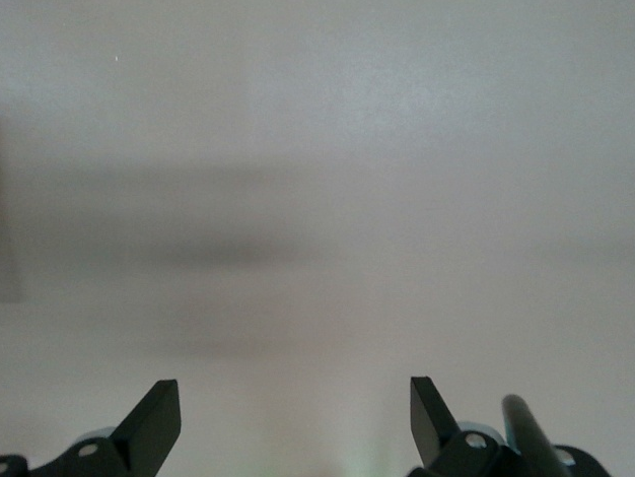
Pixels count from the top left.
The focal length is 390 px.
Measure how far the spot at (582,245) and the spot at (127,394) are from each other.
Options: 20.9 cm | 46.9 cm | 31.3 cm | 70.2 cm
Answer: 70.2 cm
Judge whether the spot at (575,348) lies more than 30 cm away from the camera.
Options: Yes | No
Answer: Yes
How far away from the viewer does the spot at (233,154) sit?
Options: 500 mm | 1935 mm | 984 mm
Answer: 500 mm
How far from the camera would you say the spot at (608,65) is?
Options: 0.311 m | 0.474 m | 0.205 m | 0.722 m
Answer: 0.474 m
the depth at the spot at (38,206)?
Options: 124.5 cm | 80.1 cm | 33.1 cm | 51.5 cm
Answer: 51.5 cm
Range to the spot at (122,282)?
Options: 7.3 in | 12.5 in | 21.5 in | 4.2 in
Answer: 21.5 in
